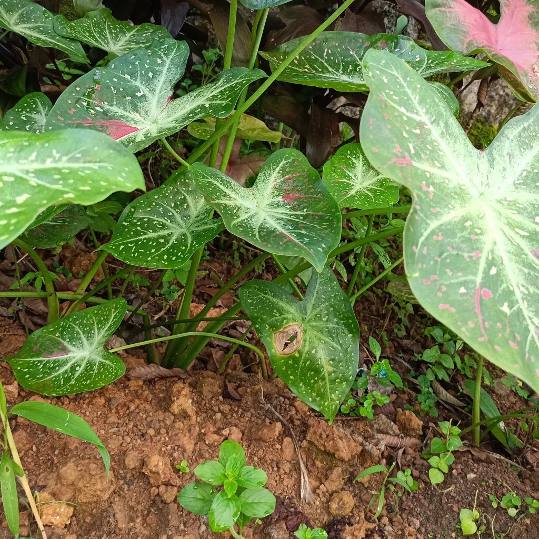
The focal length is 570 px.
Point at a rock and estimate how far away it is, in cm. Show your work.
Pixel: (332, 440)
Opposite edges: (309, 427), (358, 454)
Size in the image = sqrt((358 - 309)**2 + (454 - 427)**2) = 56 px
True size ~ 7.0 cm
Depth = focal length * true size / size in the image = 570 * 7.0 / 56 = 71.2 cm
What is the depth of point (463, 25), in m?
0.67
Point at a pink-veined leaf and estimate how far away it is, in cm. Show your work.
Pixel: (277, 207)
Opposite edges: (193, 173), (340, 232)
Size in the image = sqrt((340 - 193)**2 + (232 - 173)**2) = 158 px
True size ~ 16.0 cm
Depth = focal length * true size / size in the image = 570 * 16.0 / 158 = 57.7 cm
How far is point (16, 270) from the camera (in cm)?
82.2
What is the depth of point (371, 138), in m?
0.47
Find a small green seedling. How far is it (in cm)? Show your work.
Pixel: (442, 451)
Opposite edges: (432, 484), (450, 421)
Size in the image = sqrt((450 - 432)**2 + (484 - 421)**2) = 66 px
True size ~ 8.4 cm
Depth = focal length * true size / size in the image = 570 * 8.4 / 66 = 72.5 cm
